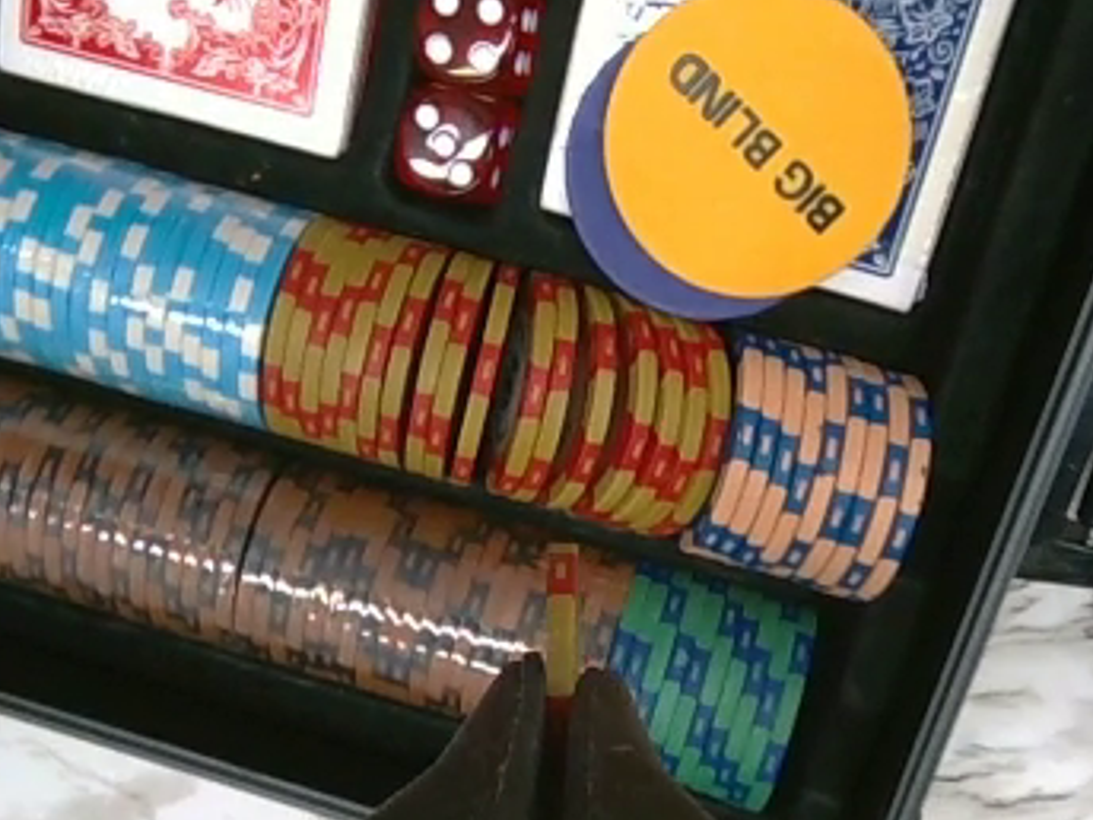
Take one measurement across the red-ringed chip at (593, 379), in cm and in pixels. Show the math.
Physical size ≈ 3.7 cm
Endpoints: (573, 511), (607, 298)
Apparent size = sqrt((607 - 573)^2 + (511 - 298)^2) = 216 px
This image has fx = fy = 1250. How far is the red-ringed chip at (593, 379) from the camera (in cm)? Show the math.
Distance from the camera = focal length * physical size / apparent size = 1250 * 3.7 / 216 = 21.4 cm
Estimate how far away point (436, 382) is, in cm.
20.3
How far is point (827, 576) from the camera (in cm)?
20.8
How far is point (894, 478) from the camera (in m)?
0.197
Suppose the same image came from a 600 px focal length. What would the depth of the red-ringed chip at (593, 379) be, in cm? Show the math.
Distance from the camera = focal length * physical size / apparent size = 600 * 3.7 / 216 = 10.3 cm
